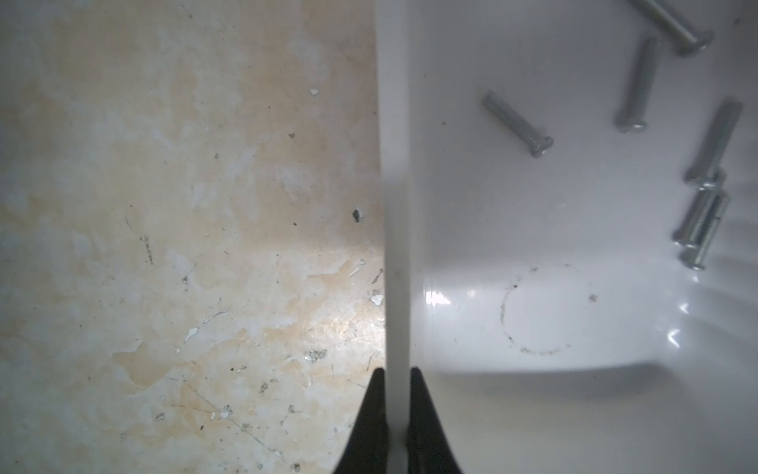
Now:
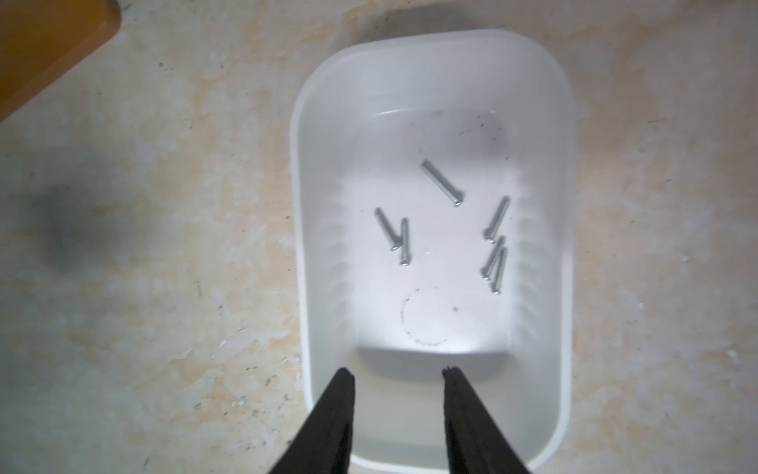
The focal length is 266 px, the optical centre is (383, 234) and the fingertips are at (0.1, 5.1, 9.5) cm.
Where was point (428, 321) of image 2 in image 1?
[544, 320]
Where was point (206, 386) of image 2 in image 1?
[171, 390]
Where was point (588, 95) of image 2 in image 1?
out of view
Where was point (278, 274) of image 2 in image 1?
[277, 230]
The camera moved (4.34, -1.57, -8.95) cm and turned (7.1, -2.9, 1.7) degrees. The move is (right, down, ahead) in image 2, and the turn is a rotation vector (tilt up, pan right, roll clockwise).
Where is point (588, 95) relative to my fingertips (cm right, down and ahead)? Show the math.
Same point in image 1: out of view, so can't triangulate
Estimated depth ~ 19.5 cm
Right of the camera ~ 15.1 cm
Down from the camera ~ -9.5 cm
Offset = (right, down, depth) - fingertips = (15.1, -9.5, 19.5) - (0.1, 5.1, 9.5) = (15.0, -14.6, 10.0) cm
Between the fingers? no
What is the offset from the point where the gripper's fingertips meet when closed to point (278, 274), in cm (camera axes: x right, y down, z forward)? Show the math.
Same point in image 1: (277, 230)
Lens distortion: small
With the camera's turn undone = (277, 230) rotated by (-7.1, 2.9, -1.7) degrees = (292, 266)
Disparity in x = 292 - 278 = 14 px
Pixels from centre = 292 - 383 = -91 px
Depth = (focal length * move right - pixels from centre * move ahead) / disparity = (266 * 4.34 - (-91) * (-8.95)) / 14 = (1154.44 - 814.45) / 14 = 339.99 / 14 = 24.3 cm
Right of the camera ~ -9.6 cm
Down from the camera ~ 3.4 cm
Offset = (right, down, depth) - fingertips = (-9.6, 3.4, 24.3) - (0.1, 5.1, 9.5) = (-9.7, -1.7, 14.8) cm
Between the fingers? no
